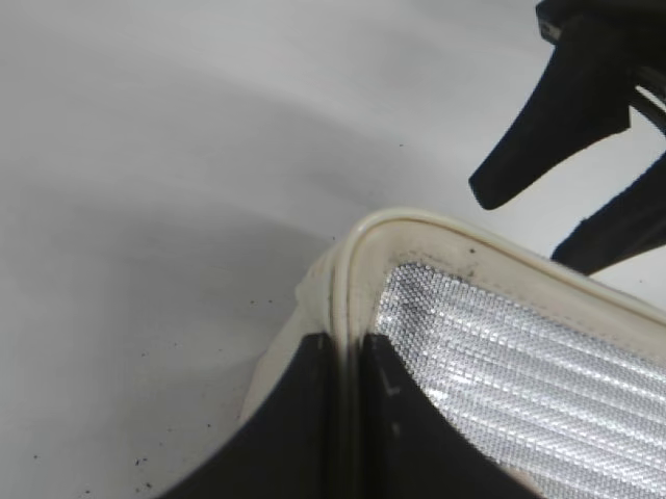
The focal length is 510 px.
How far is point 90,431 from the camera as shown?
0.728 feet

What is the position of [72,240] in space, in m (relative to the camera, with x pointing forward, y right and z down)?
(0.248, -0.125, 0.004)

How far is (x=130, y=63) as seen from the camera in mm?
287

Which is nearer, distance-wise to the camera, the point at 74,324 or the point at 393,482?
the point at 393,482

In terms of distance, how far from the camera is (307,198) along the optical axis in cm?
27.9

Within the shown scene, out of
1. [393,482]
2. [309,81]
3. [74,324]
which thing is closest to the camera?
[393,482]

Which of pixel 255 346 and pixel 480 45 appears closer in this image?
pixel 255 346

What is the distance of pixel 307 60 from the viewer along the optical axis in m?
0.311

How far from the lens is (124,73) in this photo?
285mm

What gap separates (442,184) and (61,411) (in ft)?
0.730

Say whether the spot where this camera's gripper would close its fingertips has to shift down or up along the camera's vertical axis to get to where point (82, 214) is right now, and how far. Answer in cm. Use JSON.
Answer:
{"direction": "up", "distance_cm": 4.4}

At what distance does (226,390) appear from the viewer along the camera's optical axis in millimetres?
238

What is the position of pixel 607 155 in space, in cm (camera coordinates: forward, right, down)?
(33.3, 17.7, -5.0)

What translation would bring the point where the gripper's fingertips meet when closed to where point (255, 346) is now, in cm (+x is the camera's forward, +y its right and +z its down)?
(12.7, -4.0, 2.0)

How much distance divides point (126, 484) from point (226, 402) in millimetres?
51

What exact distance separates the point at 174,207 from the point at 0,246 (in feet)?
0.261

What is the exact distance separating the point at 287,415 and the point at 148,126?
23.1 cm

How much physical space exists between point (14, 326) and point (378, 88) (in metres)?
0.230

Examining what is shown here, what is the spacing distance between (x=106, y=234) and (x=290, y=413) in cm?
20.0

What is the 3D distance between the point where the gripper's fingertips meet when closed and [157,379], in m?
0.144

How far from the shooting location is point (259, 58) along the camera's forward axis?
0.305 m

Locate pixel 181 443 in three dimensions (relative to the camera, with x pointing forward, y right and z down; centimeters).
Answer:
(22.7, -6.7, 9.3)

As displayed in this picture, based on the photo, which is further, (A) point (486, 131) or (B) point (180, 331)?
(A) point (486, 131)

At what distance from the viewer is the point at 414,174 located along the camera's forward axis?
297 millimetres

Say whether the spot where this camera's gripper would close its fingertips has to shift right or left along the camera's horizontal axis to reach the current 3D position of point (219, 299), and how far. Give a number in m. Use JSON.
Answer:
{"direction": "left", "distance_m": 0.059}

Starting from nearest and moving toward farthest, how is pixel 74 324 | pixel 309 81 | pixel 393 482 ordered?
pixel 393 482
pixel 74 324
pixel 309 81

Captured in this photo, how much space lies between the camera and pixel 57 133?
0.266 metres
